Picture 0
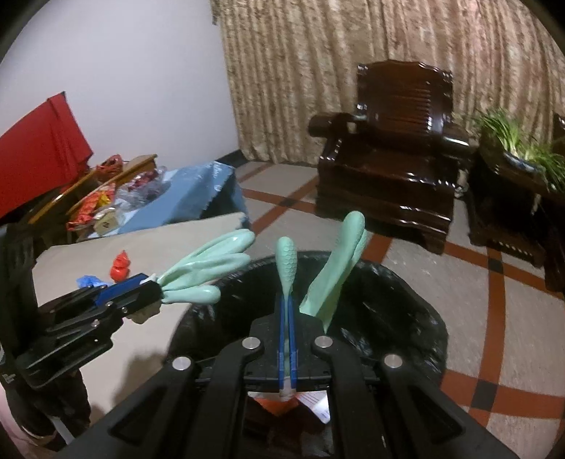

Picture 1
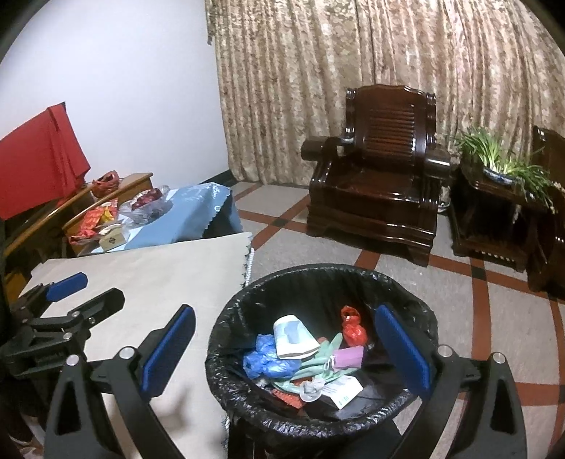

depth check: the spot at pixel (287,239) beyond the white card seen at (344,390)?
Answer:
yep
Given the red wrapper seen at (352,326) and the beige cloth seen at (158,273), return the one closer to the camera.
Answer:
the red wrapper
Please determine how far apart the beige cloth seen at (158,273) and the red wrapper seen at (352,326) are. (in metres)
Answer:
0.50 metres
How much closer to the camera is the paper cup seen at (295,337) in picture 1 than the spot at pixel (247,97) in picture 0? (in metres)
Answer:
1.82 metres
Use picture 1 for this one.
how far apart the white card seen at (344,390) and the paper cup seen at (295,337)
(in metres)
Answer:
0.13 metres
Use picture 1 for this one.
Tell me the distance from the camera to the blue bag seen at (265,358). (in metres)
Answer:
0.34 metres
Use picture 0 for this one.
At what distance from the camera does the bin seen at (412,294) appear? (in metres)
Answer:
0.25 metres
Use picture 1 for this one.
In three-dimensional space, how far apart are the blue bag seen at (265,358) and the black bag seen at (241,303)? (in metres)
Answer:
0.11 metres
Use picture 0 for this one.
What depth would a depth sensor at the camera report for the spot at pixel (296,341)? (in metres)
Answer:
0.08 metres
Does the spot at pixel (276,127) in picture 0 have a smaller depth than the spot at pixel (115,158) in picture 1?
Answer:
nope
